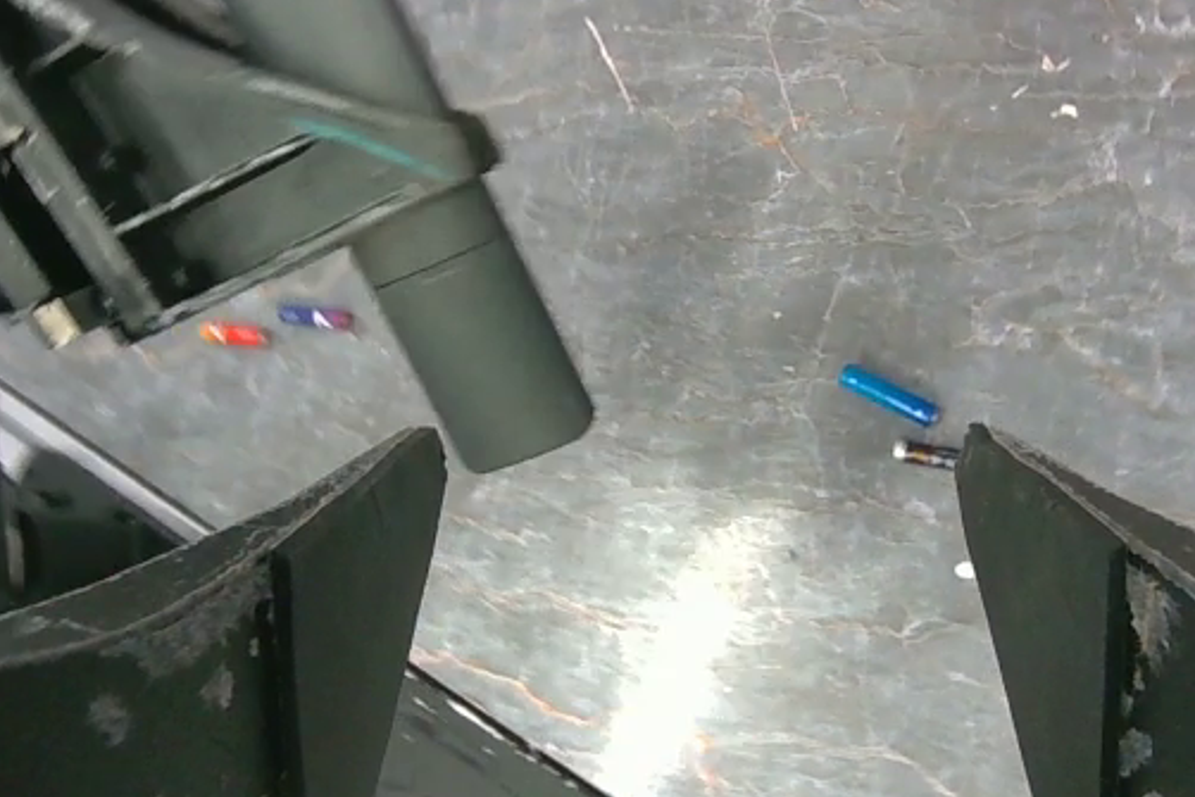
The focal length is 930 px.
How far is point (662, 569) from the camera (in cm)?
40.9
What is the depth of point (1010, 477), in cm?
12.7
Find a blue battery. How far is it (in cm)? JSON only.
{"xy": [860, 381], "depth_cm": 39.4}
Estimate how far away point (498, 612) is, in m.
0.428
